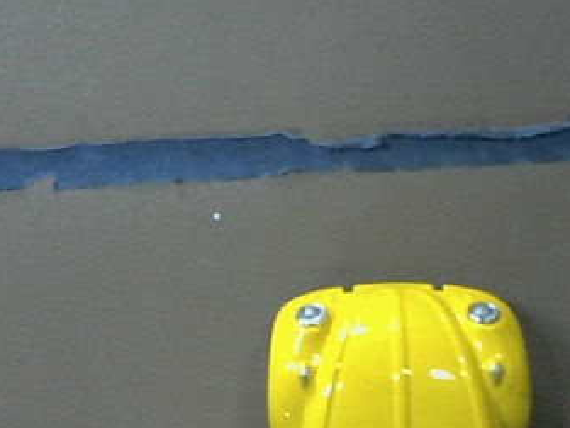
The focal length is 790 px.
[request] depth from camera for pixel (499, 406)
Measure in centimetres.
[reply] 13.0 centimetres
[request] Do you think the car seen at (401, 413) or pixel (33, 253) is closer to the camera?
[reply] the car seen at (401, 413)
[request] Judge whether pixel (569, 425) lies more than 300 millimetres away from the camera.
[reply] no
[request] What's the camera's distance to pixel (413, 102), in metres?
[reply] 0.160 metres
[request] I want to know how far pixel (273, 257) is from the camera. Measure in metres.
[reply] 0.164 metres
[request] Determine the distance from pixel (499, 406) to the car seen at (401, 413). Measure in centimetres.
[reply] 1.8 centimetres
